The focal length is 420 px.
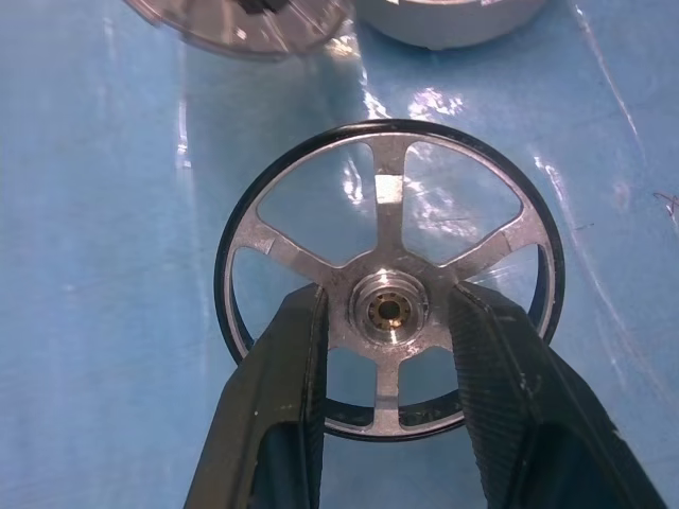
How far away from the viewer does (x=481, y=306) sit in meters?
0.085

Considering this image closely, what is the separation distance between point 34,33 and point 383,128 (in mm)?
240

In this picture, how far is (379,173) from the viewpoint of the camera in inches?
3.79

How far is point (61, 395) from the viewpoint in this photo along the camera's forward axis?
18.6 cm

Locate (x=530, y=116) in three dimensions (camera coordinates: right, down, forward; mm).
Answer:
(76, -57, 162)

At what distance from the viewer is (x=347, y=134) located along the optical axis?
9.5 centimetres

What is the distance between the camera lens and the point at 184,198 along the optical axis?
187 mm

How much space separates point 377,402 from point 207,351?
94mm

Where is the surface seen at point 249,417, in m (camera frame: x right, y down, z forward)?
(-0.014, 0.024, 0.062)

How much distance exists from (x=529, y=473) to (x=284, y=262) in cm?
6.5

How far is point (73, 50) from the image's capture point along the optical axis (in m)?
0.215

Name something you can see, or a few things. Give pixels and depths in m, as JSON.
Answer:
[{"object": "spoked rotor", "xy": [392, 310], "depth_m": 0.098}]

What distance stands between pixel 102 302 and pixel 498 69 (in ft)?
0.659

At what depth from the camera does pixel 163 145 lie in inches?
7.61

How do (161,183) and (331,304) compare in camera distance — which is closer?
(331,304)

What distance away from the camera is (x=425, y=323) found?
100 millimetres

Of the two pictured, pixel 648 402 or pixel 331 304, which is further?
pixel 648 402

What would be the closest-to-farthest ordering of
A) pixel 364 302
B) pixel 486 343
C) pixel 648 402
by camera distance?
pixel 486 343 → pixel 364 302 → pixel 648 402
